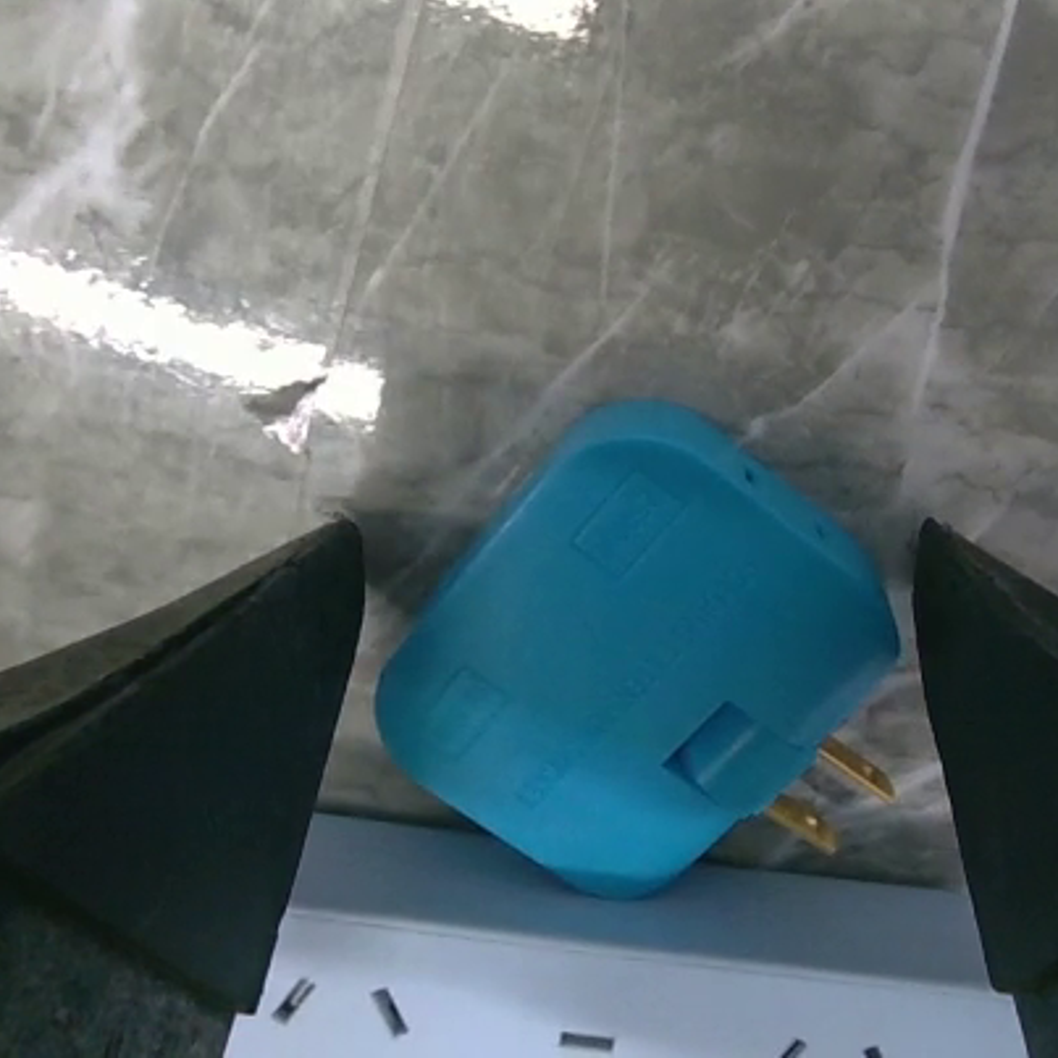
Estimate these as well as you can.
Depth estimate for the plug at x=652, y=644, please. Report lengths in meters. around 0.138 meters
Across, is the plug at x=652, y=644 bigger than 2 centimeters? yes
